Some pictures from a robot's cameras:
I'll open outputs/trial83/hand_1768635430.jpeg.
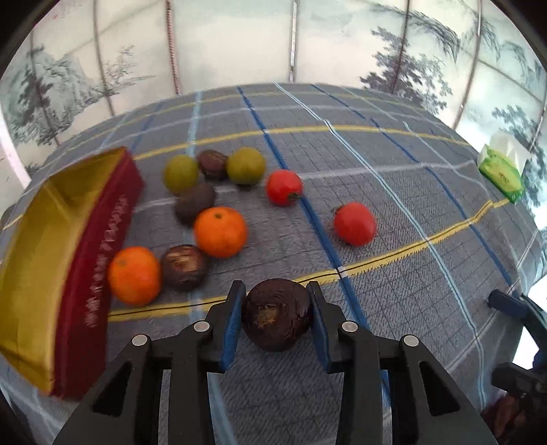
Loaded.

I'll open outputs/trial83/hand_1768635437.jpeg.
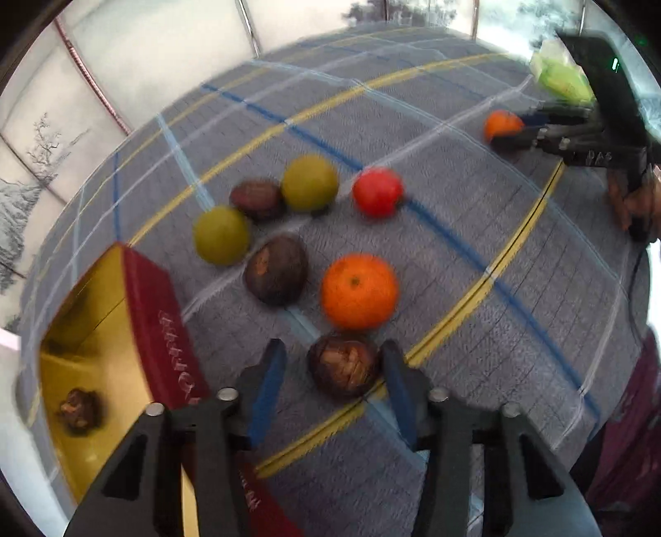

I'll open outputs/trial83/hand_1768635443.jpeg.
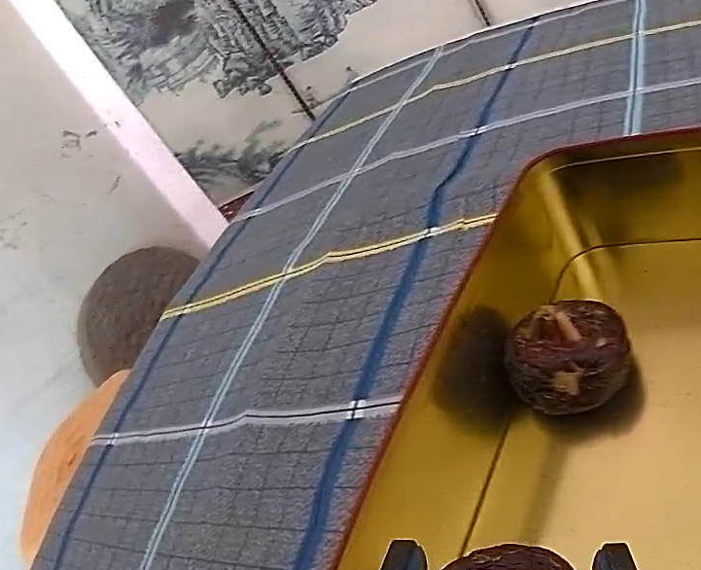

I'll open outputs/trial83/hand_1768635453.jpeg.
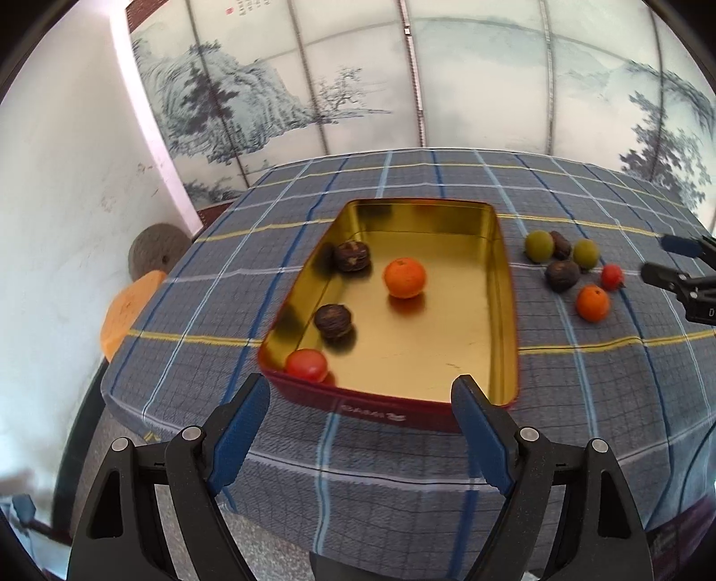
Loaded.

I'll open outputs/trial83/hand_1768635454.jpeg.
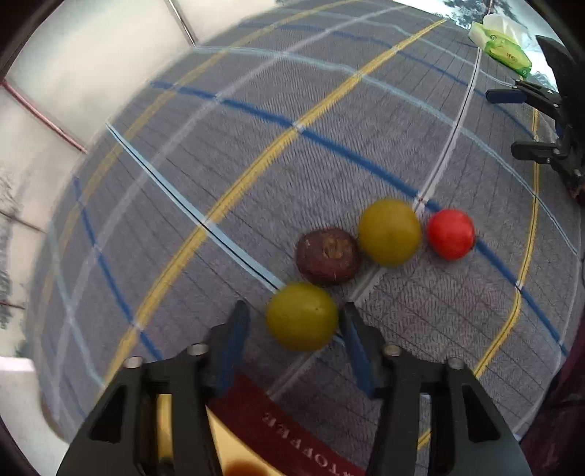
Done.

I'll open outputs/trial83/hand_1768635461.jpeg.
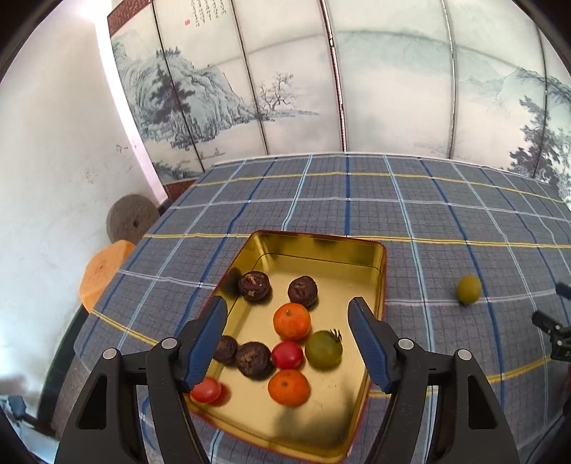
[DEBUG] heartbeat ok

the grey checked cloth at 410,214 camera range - 339 mm
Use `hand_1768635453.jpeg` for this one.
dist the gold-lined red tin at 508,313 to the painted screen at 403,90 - 942 mm
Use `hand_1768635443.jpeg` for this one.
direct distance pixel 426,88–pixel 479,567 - 464 mm
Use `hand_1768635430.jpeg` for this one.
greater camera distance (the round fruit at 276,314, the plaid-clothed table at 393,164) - the plaid-clothed table
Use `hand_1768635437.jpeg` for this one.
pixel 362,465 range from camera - 106 mm
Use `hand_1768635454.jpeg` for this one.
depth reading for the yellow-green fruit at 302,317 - 98 mm
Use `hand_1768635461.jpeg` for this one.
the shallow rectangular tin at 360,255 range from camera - 266 mm
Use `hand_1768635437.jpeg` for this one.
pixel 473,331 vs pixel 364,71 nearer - pixel 473,331
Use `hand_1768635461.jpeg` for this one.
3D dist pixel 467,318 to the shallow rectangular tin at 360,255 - 167 mm
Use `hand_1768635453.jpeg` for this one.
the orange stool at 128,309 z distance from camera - 648 mm
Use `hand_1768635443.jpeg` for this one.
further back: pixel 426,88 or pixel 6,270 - pixel 6,270
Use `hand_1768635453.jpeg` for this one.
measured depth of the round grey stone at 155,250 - 1242 mm
